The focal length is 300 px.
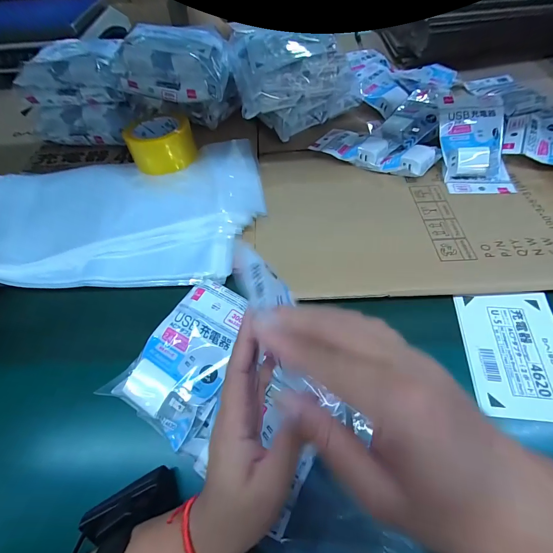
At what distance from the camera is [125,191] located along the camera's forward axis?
1.591 ft

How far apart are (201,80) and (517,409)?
0.614m

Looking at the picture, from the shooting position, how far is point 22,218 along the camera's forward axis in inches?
17.97

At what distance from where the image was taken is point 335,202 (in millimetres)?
507

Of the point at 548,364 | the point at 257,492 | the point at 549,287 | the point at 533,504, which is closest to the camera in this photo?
the point at 533,504

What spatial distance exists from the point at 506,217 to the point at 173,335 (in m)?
0.462

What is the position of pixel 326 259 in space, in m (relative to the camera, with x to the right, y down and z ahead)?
(0.088, -0.029, 0.516)

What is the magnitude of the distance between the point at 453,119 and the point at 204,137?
0.415m

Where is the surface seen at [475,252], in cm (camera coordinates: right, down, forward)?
(25.7, -3.1, 38.3)

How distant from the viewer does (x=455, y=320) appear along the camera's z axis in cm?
35.4

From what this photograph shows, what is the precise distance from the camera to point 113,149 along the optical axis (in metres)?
0.550

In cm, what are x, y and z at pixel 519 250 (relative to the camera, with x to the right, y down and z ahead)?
(31.2, -3.3, 38.0)

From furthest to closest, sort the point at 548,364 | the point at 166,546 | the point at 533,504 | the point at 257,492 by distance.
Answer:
the point at 548,364 > the point at 166,546 > the point at 257,492 > the point at 533,504

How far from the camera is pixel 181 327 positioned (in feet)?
0.996

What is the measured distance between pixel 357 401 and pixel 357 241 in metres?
0.419

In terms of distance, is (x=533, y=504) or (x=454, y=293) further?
(x=454, y=293)

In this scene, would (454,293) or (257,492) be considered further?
(454,293)

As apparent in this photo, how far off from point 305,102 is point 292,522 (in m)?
0.582

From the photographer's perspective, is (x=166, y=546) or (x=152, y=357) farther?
(x=152, y=357)

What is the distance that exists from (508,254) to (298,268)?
11.44 inches

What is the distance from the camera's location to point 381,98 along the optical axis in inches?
22.33

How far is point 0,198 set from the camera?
0.457 meters

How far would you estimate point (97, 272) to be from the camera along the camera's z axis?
39.1 cm
